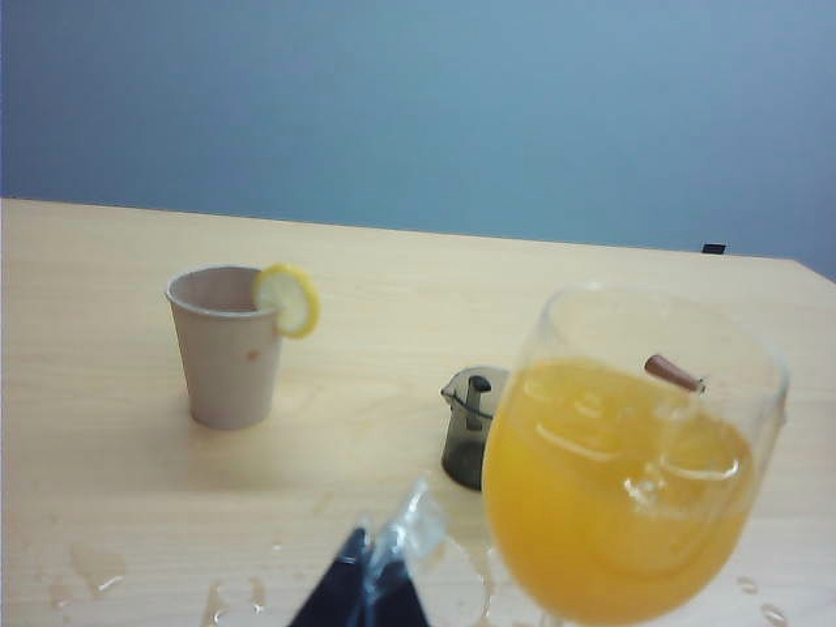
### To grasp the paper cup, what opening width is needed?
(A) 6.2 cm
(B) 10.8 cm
A

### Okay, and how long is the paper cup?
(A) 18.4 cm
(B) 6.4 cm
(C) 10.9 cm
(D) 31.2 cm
C

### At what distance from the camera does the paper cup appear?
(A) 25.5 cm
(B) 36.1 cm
B

